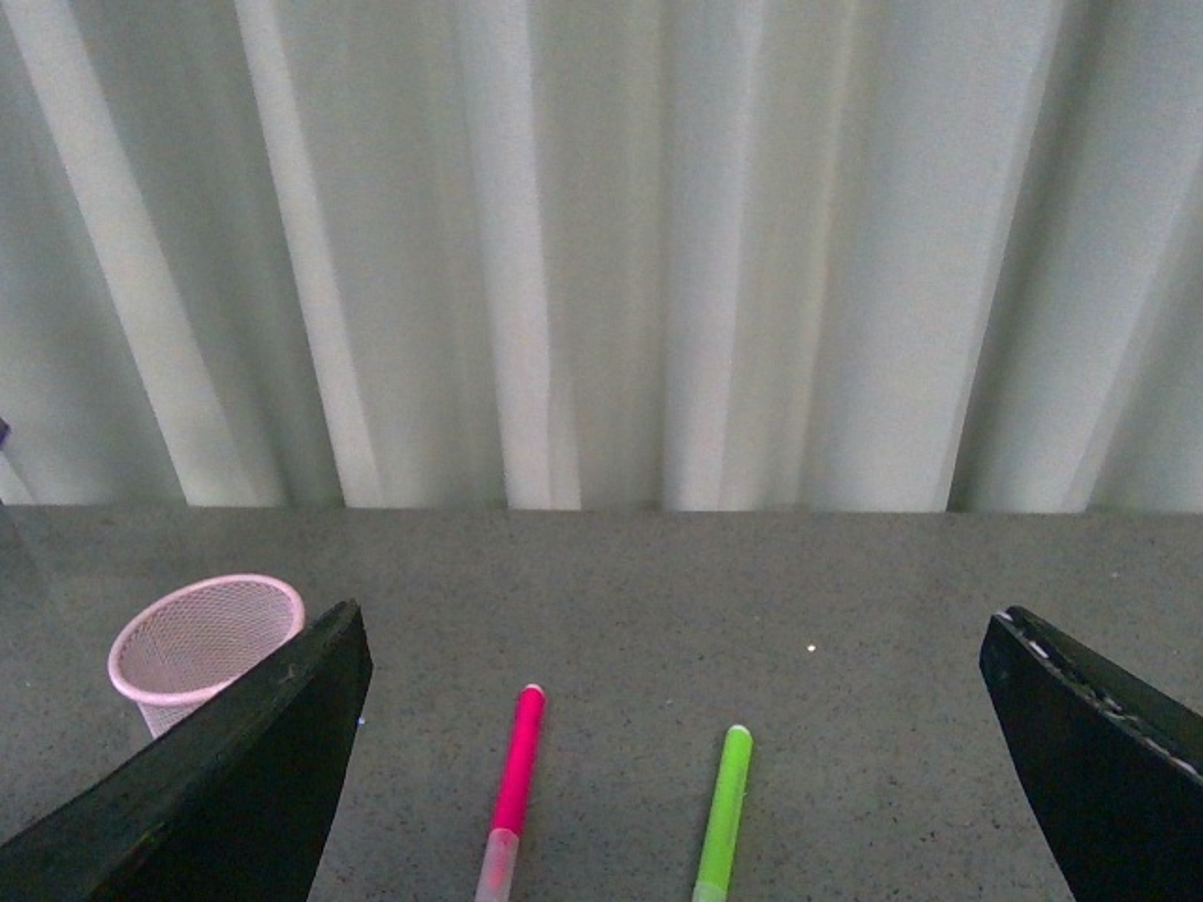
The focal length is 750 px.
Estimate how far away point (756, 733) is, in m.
0.441
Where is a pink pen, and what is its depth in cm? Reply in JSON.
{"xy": [512, 767], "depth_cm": 40.6}
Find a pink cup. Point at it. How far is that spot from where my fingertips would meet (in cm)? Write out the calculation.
Where the fingertips would meet: at (660, 628), depth ≈ 10.0 cm
Pink cup: at (203, 641), depth ≈ 41.6 cm
Forward = object depth - fingertip depth = 41.6 - 10.0 = 31.6 cm
Right of the fingertips ≈ -23.0 cm
Down from the fingertips ≈ 7.9 cm
Straight-line distance = √(forward² + right² + down²) = √(31.6² + (-23.0)² + 7.9²) = 39.9 cm
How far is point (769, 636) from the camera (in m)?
0.512
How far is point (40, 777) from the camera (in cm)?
42.6
